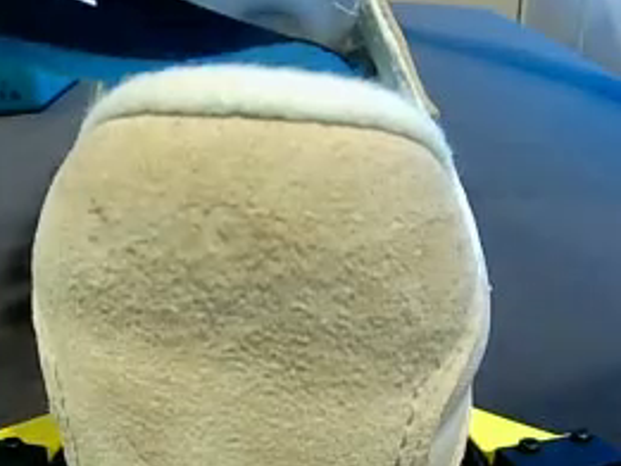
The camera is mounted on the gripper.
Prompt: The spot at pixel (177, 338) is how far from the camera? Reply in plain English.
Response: The image puts the spot at pixel (177, 338) at a depth of 5.4 centimetres.

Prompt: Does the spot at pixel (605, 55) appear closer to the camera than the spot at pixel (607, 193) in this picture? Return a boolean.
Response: false

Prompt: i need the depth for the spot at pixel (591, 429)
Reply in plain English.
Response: The distance between the camera and the spot at pixel (591, 429) comes out to 14.2 centimetres.

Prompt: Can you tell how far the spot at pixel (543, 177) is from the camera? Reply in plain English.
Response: Relative to the camera, the spot at pixel (543, 177) sits at a depth of 29.6 centimetres.

